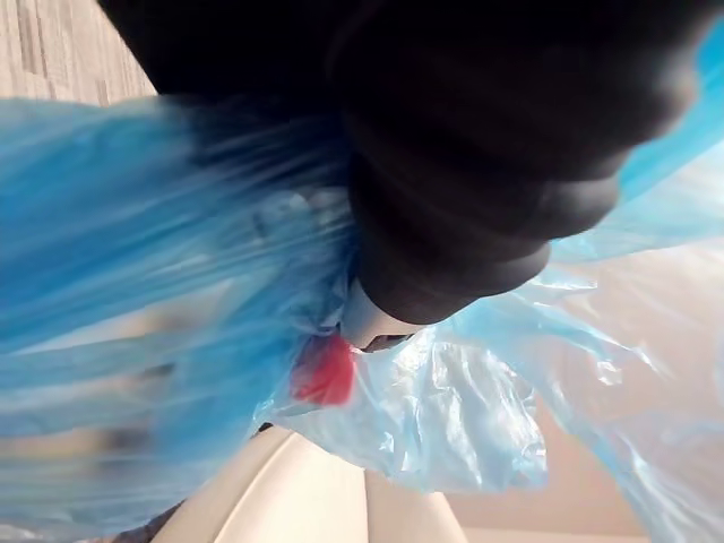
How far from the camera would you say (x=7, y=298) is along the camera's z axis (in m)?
0.088

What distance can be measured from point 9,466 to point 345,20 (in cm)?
15.4

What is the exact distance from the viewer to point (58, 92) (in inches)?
26.60

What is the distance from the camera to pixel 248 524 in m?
0.537

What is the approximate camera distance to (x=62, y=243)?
0.291 ft

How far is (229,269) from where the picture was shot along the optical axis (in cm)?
9.8

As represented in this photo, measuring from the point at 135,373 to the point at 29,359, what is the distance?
0.087ft

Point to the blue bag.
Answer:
(453,407)

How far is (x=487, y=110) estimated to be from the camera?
0.186 ft

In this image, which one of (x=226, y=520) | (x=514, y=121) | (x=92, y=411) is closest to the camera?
(x=514, y=121)

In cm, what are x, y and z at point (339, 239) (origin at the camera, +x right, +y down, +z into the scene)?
(-0.9, -1.2, 9.5)

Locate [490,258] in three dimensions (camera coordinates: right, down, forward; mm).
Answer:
(22, -4, 63)

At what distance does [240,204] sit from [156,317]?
0.146ft

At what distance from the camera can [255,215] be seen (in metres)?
0.092

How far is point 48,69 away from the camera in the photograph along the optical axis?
65.9 centimetres

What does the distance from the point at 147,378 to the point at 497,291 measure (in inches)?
4.31

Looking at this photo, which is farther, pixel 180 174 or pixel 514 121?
pixel 180 174

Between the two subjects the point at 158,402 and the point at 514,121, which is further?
the point at 158,402
